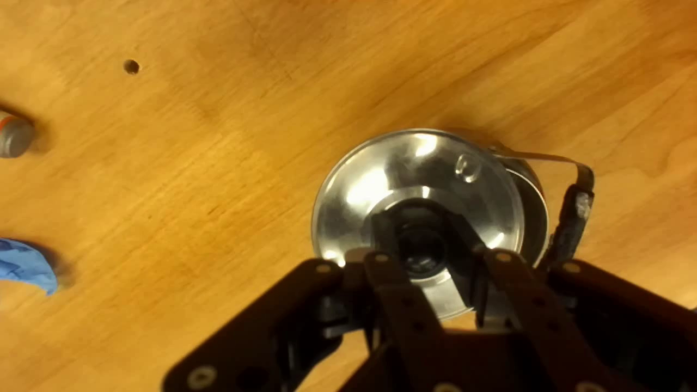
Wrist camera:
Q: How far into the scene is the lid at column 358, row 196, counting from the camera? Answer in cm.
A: The depth is 18.0 centimetres.
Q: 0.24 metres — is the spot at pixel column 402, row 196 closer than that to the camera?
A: yes
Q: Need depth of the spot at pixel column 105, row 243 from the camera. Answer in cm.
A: Roughly 30.8 centimetres.
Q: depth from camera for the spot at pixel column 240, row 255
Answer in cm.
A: 32.0 centimetres or so.
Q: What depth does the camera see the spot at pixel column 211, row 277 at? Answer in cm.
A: Somewhere near 32.6 centimetres.
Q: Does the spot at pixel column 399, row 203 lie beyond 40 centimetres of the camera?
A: no
